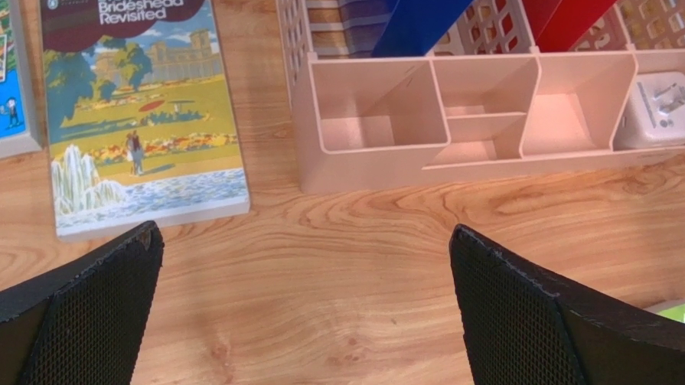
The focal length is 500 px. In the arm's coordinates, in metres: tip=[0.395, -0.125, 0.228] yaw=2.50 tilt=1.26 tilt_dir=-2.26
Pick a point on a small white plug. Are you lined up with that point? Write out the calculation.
Small white plug: pixel (661, 106)
Going straight down, the gripper lands at: (263, 313)
Offset right in the picture ~ 0.296 m
Offset up in the picture ~ 0.154 m
Picture right, in the arm's axes = (cos(yaw), sin(yaw)) = (cos(2.50), sin(2.50)) = (-0.801, 0.598)
Picture up, in the arm's axes = (-sin(yaw), cos(yaw)) = (-0.598, -0.801)
Move = offset right * picture right + offset up * picture up = 0.296 * (-0.801, 0.598) + 0.154 * (-0.598, -0.801) = (-0.329, 0.054) m
Goal = tip + move = (0.395, -0.125) + (-0.329, 0.054) = (0.066, -0.071) m
Length of the move = sqrt((-0.329)**2 + 0.054**2) = 0.333 m
Lined up (within 0.02 m)? 0.333 >= 0.02, so no
